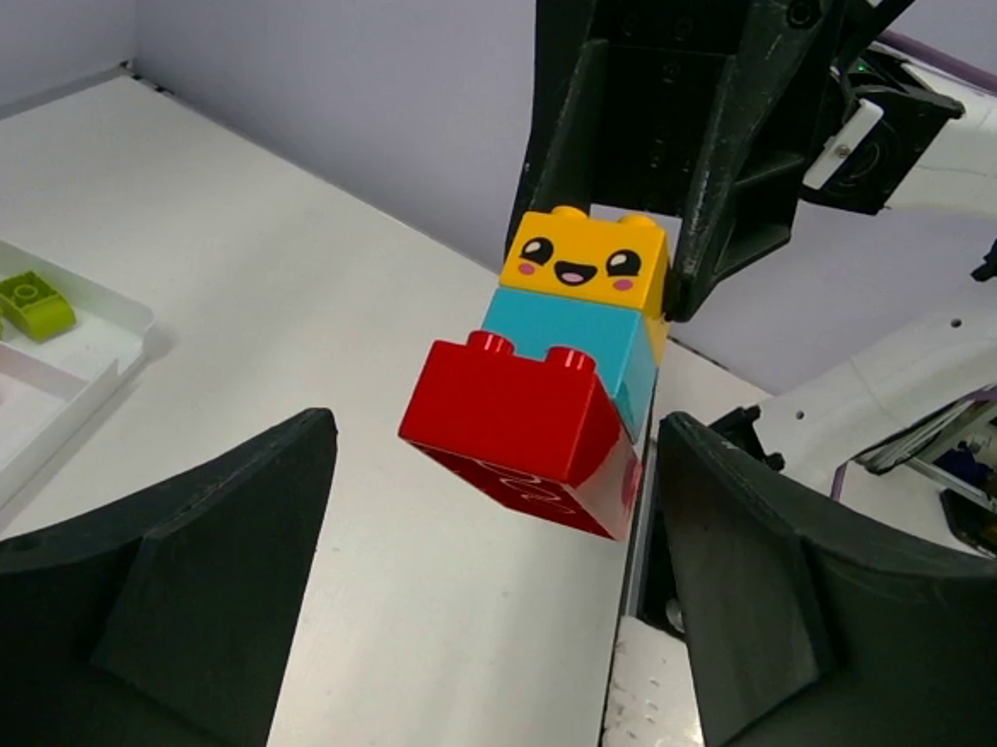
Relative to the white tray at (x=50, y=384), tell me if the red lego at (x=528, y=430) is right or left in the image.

right

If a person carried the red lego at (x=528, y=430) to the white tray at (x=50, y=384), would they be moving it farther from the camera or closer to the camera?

farther

